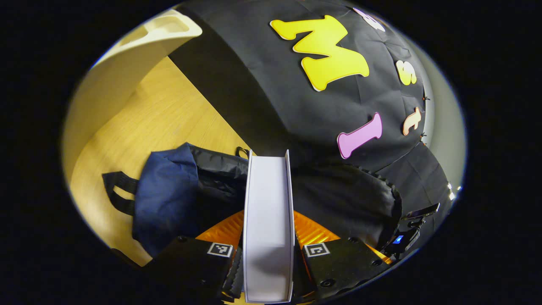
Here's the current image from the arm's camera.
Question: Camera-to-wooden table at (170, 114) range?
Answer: 0.233 metres.

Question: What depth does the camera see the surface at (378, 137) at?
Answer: 0.581 metres.

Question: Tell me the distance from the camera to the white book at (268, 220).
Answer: 0.099 metres.

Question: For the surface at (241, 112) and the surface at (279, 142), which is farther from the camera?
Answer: The surface at (279, 142).

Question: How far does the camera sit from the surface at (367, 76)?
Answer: 0.363 metres.

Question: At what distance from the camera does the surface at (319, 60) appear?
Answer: 0.333 metres.

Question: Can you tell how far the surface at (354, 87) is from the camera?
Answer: 0.405 metres.

